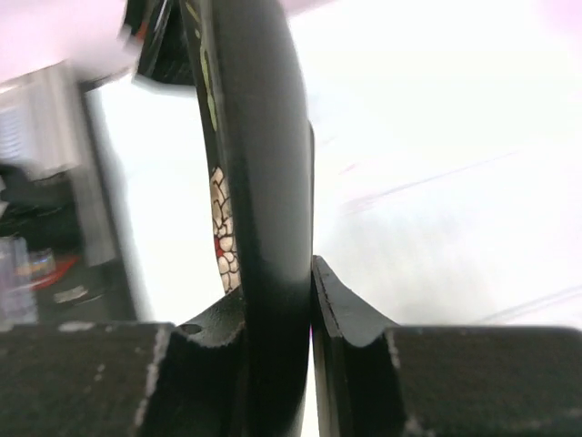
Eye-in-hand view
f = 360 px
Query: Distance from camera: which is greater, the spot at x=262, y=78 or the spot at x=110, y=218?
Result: the spot at x=110, y=218
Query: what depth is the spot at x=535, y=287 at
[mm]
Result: 461 millimetres
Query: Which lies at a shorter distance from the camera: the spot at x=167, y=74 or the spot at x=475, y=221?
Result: the spot at x=167, y=74
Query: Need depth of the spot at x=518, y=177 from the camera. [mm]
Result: 514 millimetres
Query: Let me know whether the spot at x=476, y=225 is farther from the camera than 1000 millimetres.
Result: no
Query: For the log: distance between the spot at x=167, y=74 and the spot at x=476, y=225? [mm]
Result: 430 millimetres
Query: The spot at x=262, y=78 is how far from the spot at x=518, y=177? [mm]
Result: 554 millimetres
